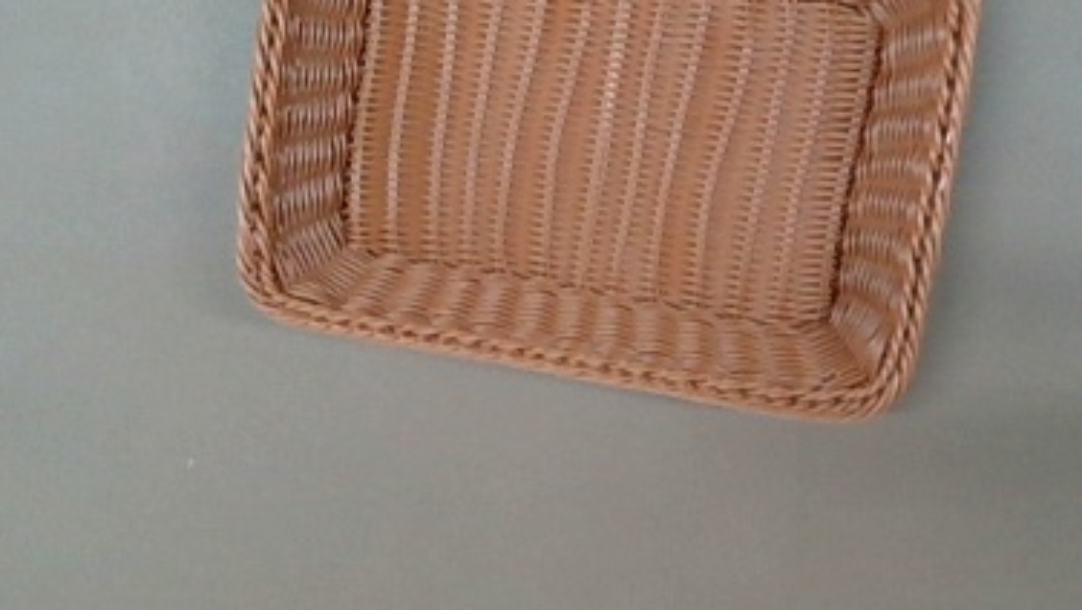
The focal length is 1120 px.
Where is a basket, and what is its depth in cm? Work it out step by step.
Position in the image: (602, 125)
Opposite edges: (255, 68), (948, 183)
Apparent size = √((948 − 255)² + (183 − 68)²) = 702 px
Physical size ≈ 34.5 cm
Distance = focal length × physical size / apparent size = 1120 × 34.5 / 702 = 55.0 cm
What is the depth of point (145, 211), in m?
0.62
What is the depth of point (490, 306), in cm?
59.1
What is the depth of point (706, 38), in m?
0.59
